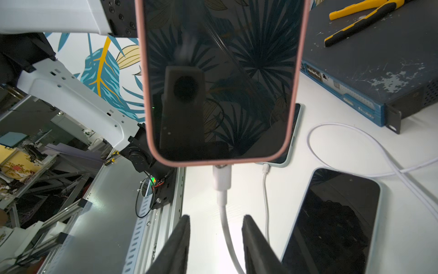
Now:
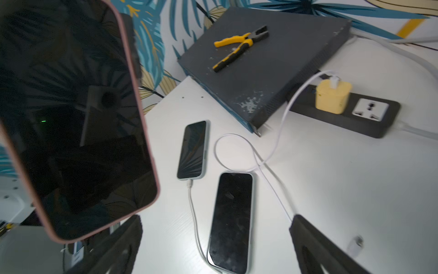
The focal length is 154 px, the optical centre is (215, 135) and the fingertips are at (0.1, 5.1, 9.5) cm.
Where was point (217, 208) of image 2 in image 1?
[305, 210]
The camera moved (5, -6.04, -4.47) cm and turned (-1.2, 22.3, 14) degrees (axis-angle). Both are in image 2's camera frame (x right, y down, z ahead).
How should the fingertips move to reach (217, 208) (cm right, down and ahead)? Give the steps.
In image 1: (305, 210)
Lens distortion: small
Without the rotation = (305, 210) rotated by (1.2, -22.3, -14) degrees = (249, 182)
Disparity in x = 249 - 217 = 32 px
Pixels from centre = 249 - 215 = 34 px
Depth = (focal length × move right - pixels from centre × move ahead) / disparity = (154 × 5 - 34 × (-4.47)) / 32 = (770 - (-151.98)) / 32 = 921.98 / 32 = 28.8 cm
Right of the camera ≈ 0.4 cm
Down from the camera ≈ 12.8 cm
From the fingertips = (right, down, depth) - fingertips = (0.4, 12.8, 28.8) - (0.1, 5.1, 9.5) = (0.3, 7.7, 19.3) cm
Is that point where the fingertips would close? no
